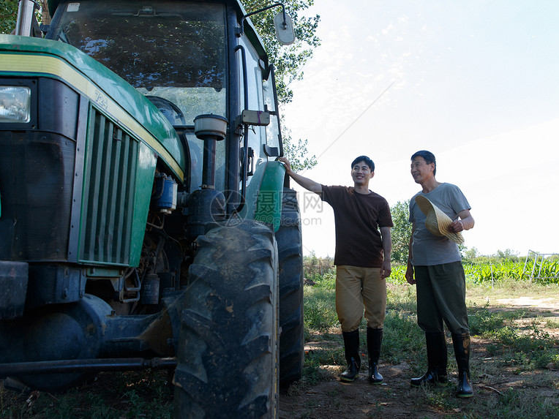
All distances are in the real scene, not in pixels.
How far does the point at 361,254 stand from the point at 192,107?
1.98 meters

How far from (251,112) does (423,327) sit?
239cm

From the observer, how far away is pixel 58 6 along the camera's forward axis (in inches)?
135

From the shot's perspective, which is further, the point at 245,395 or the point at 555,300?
the point at 555,300

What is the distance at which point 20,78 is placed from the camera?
1.76m

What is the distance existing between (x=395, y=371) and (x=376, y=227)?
135 centimetres

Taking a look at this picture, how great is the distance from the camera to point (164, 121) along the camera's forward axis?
9.27ft

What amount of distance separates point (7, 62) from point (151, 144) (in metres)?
0.86

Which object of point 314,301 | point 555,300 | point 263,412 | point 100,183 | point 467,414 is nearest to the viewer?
point 263,412

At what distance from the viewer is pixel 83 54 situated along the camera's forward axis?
2.05 meters

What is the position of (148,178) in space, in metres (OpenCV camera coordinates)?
(-0.68, -0.16, 2.46)

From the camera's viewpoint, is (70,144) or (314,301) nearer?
(70,144)

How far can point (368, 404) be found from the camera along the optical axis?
11.3 ft

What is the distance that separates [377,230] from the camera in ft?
14.4

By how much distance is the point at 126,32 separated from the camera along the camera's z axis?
3311mm

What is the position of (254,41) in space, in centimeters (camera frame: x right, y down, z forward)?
(-20, -140, 396)

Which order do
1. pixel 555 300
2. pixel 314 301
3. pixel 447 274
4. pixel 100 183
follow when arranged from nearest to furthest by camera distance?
pixel 100 183 → pixel 447 274 → pixel 314 301 → pixel 555 300

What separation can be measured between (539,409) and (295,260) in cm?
184

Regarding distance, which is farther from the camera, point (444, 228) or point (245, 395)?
point (444, 228)

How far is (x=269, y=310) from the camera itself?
1.82m

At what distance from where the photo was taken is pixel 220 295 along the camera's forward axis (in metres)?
1.78

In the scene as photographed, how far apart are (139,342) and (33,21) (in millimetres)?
2031

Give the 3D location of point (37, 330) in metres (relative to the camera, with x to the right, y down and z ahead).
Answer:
(-0.98, 0.49, 1.90)
